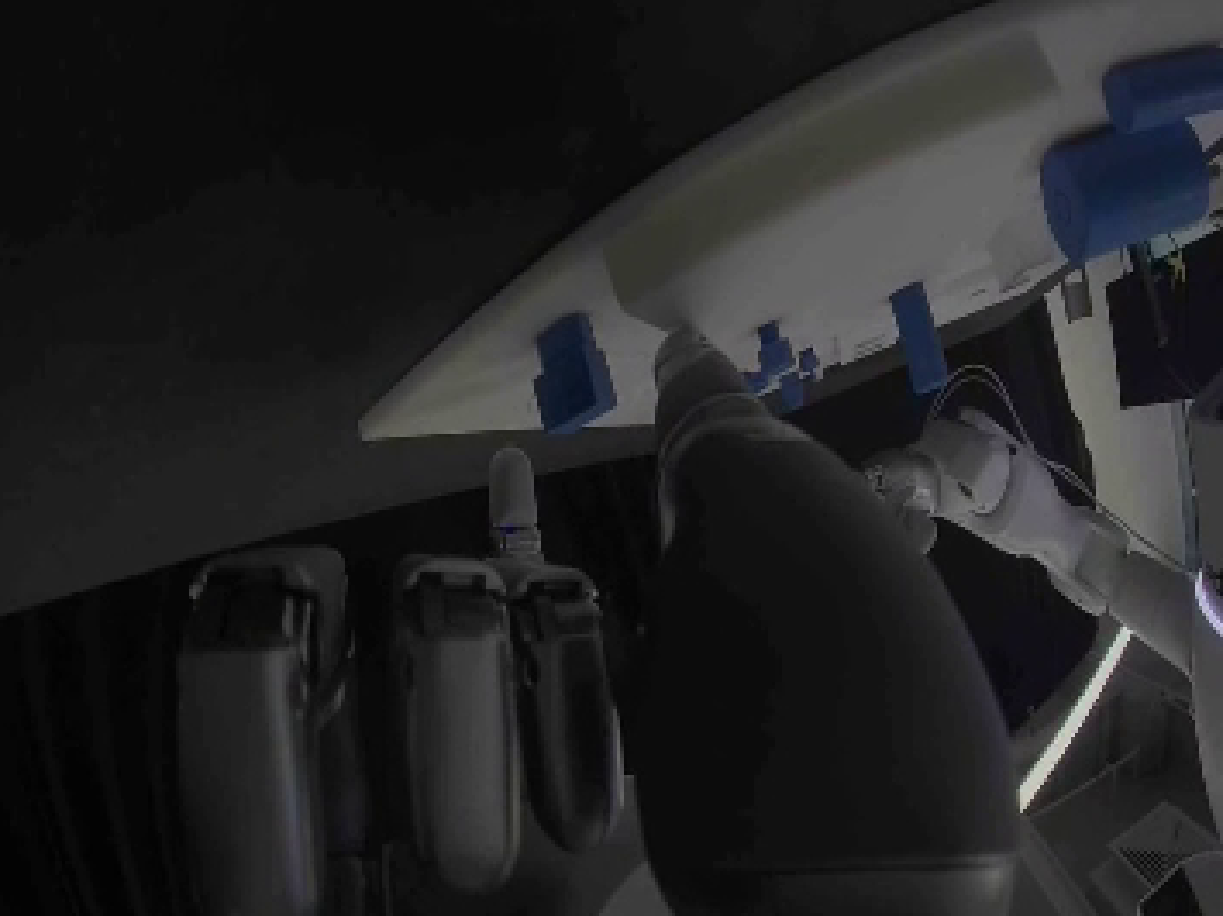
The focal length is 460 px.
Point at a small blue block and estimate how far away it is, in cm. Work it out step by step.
Location: (577, 387)
Edges: (535, 383), (604, 363)
Size in the image = sqrt((604 - 535)^2 + (383 - 363)^2) = 72 px
Physical size: about 2.2 cm
Distance = focal length * physical size / size in the image = 460 * 2.2 / 72 = 14.1 cm
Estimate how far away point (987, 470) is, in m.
0.43
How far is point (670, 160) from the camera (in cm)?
9.2
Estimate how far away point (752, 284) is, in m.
0.12
